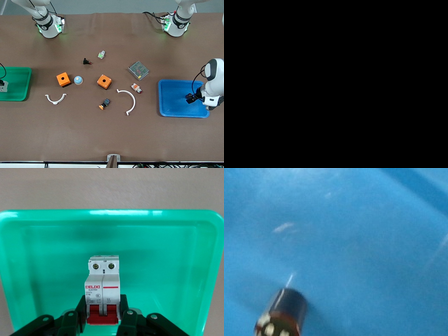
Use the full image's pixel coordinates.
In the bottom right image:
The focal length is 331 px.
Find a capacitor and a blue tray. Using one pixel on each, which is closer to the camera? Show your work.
Capacitor: pixel (282, 319), depth ≈ 21.1 cm
Blue tray: pixel (392, 247), depth ≈ 24.4 cm
Compare the depths: 21.1 < 24.4
Closer: capacitor
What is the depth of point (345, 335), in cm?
26.0
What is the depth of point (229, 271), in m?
0.253
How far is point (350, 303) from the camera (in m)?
0.254
